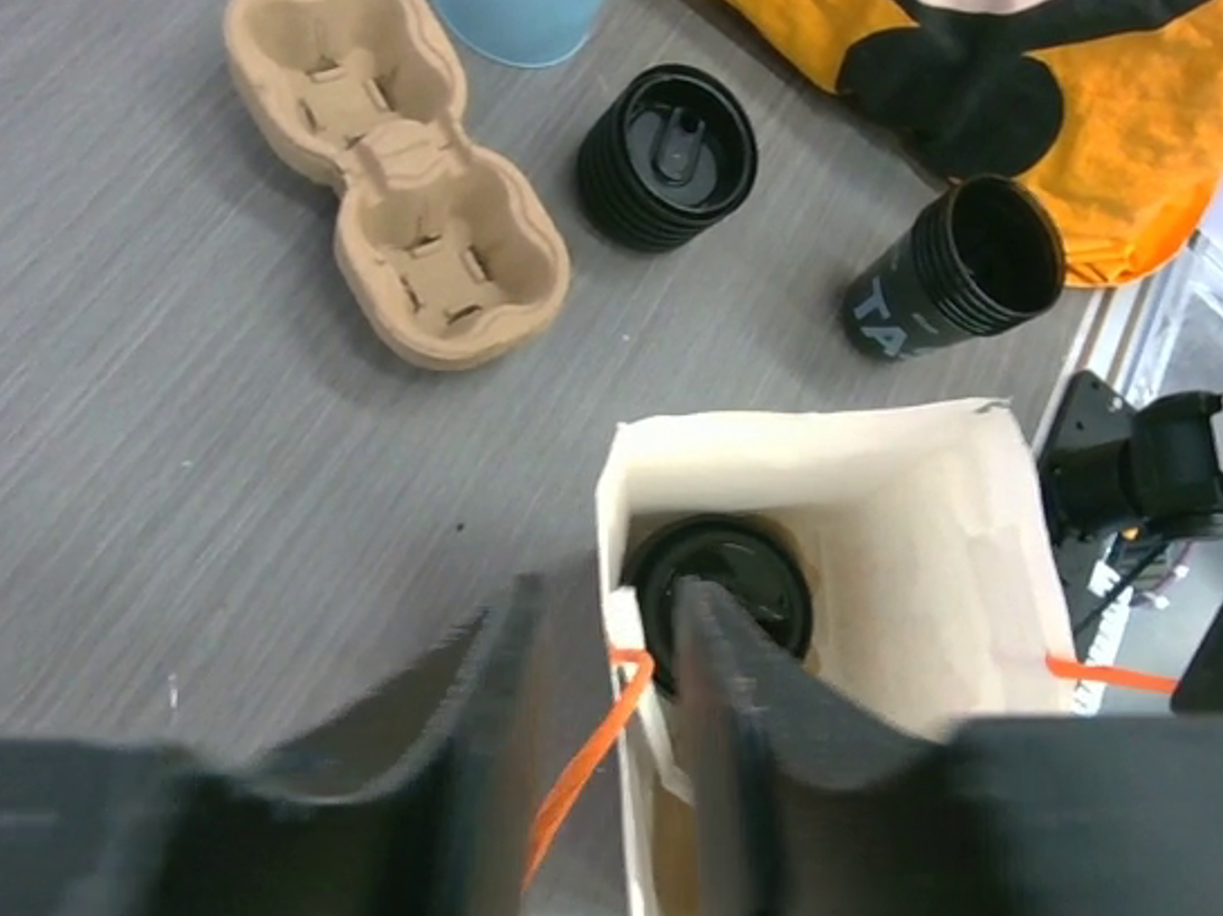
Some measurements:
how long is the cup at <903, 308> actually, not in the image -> 13.5 cm
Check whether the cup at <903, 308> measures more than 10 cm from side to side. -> No
